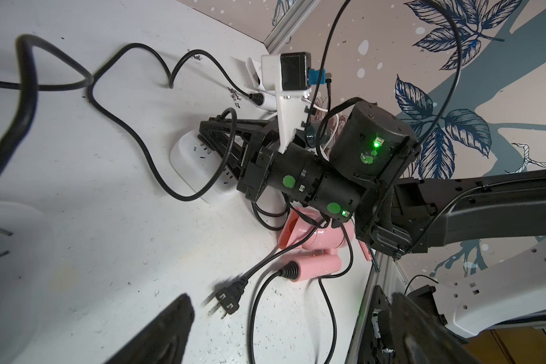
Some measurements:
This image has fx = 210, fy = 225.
If the picture were mirrored top-to-bottom, would the power strip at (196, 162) then sit nearer the top edge than the black plug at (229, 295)? Return JSON.

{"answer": "no"}

In a coordinate system for this image where y increases upward, would the black plug get a higher y value than the power strip? Return JSON.

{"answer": "no"}

